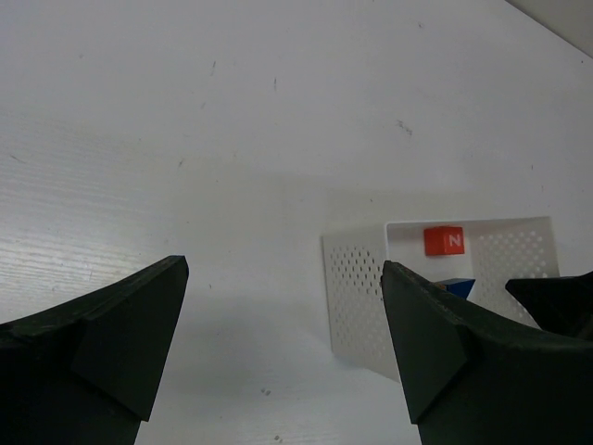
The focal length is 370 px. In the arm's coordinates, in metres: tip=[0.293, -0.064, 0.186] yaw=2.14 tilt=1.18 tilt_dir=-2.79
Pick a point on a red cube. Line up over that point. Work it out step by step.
Red cube: pixel (441, 240)
Spot straight below the gripper: (191, 290)
Gap right in the picture ≈ 0.264 m
Gap up in the picture ≈ 0.062 m
Picture right, in the arm's axes = (cos(yaw), sin(yaw)) = (cos(2.14), sin(2.14)) = (-0.539, 0.842)
Picture up, in the arm's axes = (-sin(yaw), cos(yaw)) = (-0.842, -0.539)
Move = gap right × picture right + gap up × picture up = 0.264 × (-0.539, 0.842) + 0.062 × (-0.842, -0.539) = (-0.195, 0.189) m
Goal = tip + move = (0.293, -0.064) + (-0.195, 0.189) = (0.098, 0.125) m
Length of the move = √((-0.195)² + 0.189²) = 0.272 m
Lined up already (within 0.02 m)? 0.272 ≥ 0.02, so no
